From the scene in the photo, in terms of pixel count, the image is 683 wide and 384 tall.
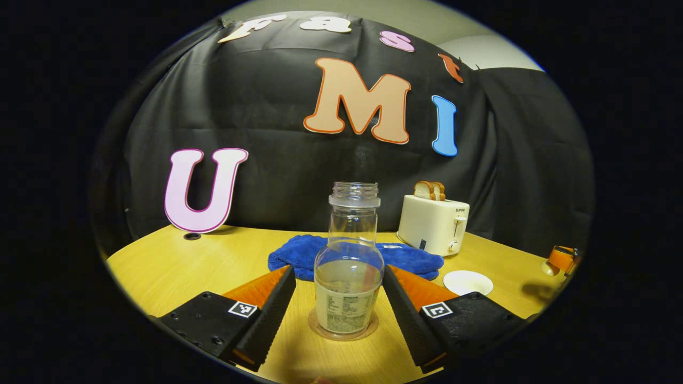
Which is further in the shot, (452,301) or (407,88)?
(407,88)

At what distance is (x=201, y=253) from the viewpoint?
0.257m

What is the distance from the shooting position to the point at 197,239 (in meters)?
0.309

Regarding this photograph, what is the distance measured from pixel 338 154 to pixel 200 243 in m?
0.468

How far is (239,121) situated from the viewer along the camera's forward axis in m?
0.403

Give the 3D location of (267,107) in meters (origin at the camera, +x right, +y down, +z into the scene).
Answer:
(-0.213, -0.300, 0.414)

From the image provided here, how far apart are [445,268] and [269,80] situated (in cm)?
76.1

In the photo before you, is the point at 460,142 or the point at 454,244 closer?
the point at 454,244

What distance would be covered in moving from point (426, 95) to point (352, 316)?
0.778 m

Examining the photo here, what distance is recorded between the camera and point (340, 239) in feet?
0.378

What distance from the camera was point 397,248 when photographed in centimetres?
35.1

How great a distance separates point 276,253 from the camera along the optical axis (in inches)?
10.76

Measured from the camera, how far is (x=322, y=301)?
11.4cm

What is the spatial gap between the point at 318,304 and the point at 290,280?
36 millimetres

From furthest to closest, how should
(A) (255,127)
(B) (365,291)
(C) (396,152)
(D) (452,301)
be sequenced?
(C) (396,152), (A) (255,127), (B) (365,291), (D) (452,301)

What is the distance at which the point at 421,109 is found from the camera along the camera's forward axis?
0.515 m

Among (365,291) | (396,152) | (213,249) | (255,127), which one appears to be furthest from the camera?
(396,152)

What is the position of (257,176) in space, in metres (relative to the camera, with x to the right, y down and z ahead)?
(-0.237, -0.065, 0.453)

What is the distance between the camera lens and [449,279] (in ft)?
0.582

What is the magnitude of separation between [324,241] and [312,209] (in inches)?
6.44

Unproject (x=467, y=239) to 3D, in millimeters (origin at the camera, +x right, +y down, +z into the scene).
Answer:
(479, 183, 485)

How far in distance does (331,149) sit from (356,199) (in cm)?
40.4

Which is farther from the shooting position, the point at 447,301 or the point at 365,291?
the point at 365,291
